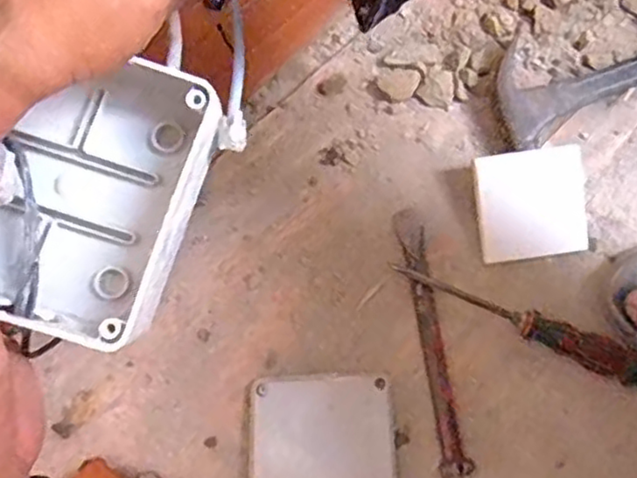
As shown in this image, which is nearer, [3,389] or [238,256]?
[3,389]

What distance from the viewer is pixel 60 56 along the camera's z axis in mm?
209

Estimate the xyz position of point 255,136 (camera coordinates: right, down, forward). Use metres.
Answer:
(-0.053, -0.088, 0.573)

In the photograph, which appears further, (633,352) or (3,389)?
(633,352)

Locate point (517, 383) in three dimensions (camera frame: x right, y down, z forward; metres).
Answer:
(0.157, 0.113, 0.524)

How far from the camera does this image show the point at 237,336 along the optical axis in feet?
1.786

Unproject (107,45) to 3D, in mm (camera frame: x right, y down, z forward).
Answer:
(-66, -61, 212)

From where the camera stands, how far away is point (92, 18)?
0.206 m

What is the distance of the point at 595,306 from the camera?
1.728ft

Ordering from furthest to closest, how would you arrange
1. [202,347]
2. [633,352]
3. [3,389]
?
[202,347] > [633,352] > [3,389]

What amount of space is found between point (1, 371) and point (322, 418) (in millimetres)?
312

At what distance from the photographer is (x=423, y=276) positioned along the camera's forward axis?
0.529m

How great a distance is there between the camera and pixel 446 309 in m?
0.529

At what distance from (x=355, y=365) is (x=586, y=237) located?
21.4cm

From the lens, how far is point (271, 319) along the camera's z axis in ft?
1.786

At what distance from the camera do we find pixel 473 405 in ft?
1.721

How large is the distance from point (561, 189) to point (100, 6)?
0.417m

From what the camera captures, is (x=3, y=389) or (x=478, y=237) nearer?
(x=3, y=389)

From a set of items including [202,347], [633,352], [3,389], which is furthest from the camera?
[202,347]

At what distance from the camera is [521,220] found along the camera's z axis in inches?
20.94

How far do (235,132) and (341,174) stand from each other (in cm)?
29.0

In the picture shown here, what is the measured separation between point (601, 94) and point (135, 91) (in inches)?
15.79

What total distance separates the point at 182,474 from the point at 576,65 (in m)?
0.463
